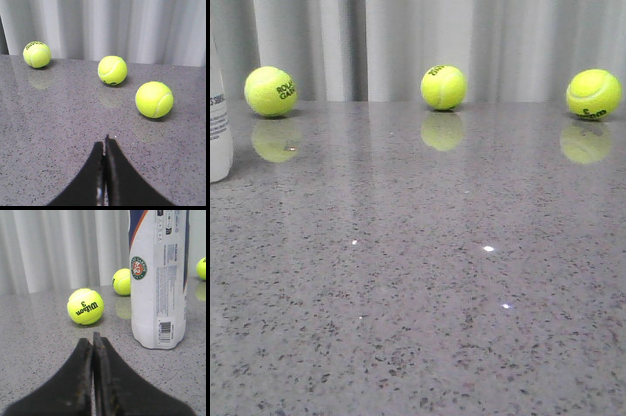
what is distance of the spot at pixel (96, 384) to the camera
10.6 cm
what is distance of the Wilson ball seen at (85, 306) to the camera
36.6 cm
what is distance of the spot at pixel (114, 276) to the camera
54.2 cm
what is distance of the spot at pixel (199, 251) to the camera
66.0 cm
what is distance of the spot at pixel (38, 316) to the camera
46.0 cm
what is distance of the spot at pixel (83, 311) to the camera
36.6 cm
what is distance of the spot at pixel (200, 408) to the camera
20.6 cm
